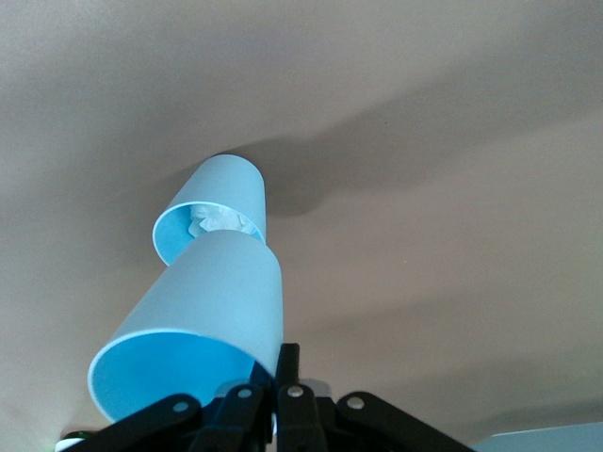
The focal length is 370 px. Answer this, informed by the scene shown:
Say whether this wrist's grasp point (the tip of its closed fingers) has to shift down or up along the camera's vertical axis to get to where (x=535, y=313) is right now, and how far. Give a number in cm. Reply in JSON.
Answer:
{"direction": "down", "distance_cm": 3.8}

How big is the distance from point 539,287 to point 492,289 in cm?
4.8

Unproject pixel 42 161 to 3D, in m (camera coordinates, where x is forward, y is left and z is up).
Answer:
(0.302, 0.219, 0.055)

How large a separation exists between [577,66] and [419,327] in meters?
0.302

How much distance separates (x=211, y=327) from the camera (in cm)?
12.9

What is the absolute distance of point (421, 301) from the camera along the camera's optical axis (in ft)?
1.336

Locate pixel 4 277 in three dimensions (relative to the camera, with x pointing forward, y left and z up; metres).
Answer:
(0.394, 0.327, -0.054)

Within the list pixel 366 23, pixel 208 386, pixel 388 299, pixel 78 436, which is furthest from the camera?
pixel 78 436

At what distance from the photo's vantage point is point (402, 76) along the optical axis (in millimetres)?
254

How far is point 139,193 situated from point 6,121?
0.109 metres

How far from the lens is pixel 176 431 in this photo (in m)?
0.102

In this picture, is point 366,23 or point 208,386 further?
point 366,23

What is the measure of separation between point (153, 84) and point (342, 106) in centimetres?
13.8

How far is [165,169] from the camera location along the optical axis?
0.304m

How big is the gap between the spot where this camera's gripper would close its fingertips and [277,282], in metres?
0.038

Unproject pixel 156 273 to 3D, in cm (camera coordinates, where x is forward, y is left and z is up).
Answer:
(38.0, 15.4, -4.8)

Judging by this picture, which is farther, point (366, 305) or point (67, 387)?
point (67, 387)

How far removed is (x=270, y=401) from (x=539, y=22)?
27.1 cm

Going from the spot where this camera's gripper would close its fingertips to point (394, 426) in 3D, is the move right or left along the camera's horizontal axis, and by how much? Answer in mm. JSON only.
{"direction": "right", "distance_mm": 35}

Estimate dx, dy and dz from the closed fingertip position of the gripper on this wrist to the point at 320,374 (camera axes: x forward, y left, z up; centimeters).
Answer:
(34.8, -3.5, -14.7)

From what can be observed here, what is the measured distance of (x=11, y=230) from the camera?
0.351 meters

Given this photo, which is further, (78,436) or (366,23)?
(78,436)

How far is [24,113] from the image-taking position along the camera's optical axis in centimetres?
27.6

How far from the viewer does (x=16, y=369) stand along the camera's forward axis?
0.514 metres

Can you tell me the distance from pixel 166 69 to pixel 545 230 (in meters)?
0.350

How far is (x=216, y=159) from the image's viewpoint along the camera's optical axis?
28.4 cm

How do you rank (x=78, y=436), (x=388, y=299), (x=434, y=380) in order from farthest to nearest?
1. (x=78, y=436)
2. (x=434, y=380)
3. (x=388, y=299)
